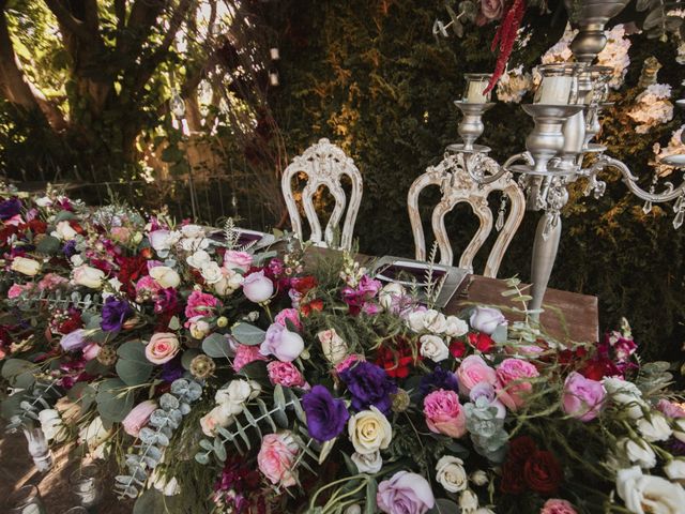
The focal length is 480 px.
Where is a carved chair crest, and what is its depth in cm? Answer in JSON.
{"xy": [477, 202], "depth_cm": 185.4}
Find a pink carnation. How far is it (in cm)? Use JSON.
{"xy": [278, 458], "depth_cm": 62.8}
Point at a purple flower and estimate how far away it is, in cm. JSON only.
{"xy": [369, 387], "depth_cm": 64.4}
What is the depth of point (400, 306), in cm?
79.3
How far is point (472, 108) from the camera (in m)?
1.039
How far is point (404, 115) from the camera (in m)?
2.662
